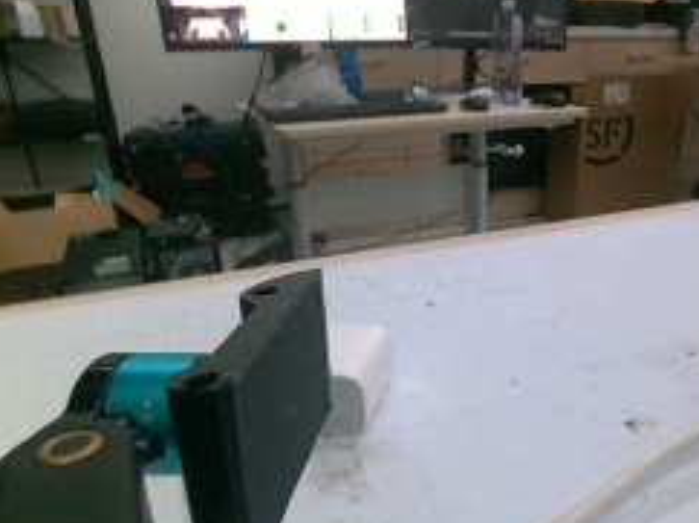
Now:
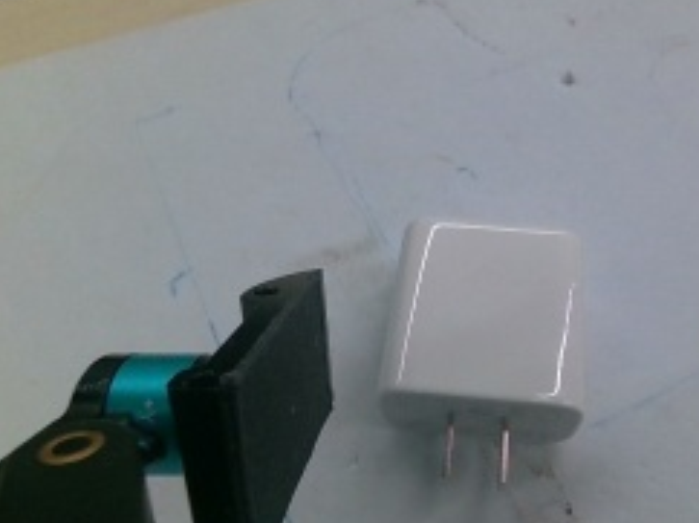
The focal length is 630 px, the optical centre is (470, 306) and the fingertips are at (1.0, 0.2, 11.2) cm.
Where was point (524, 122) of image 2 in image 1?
[396, 320]
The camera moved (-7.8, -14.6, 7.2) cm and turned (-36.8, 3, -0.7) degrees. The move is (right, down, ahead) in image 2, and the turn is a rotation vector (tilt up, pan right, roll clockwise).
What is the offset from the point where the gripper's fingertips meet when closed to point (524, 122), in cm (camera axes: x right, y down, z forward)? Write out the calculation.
In image 1: (396, 320)
Lens distortion: small
Without the rotation = (396, 320) rotated by (36.8, -3, 0.7) degrees = (343, -148)
Disparity in y = -148 - 122 = -270 px
Pixels from centre = -148 - 306 = -454 px
Depth = (focal length · move down - pixels from centre · move ahead) / disparity = (630 · (-14.6) - (-454) · 7.2) / (-270) = (-9198 - (-3268.8)) / (-270) = -5929.2 / (-270) = 22.0 cm
Right of the camera = (x - centre x) · depth / focal length = (524 - 470) · 22.0 / 630 = 1.9 cm
Down from the camera = (y - centre y) · depth / focal length = (122 - 306) · 22.0 / 630 = -6.4 cm
From the fingertips = (right, down, depth) - fingertips = (1.9, -6.4, 22.0) - (1.0, 0.2, 11.2) = (0.9, -6.6, 10.8) cm
If I closed now, would that point be between the fingertips? no
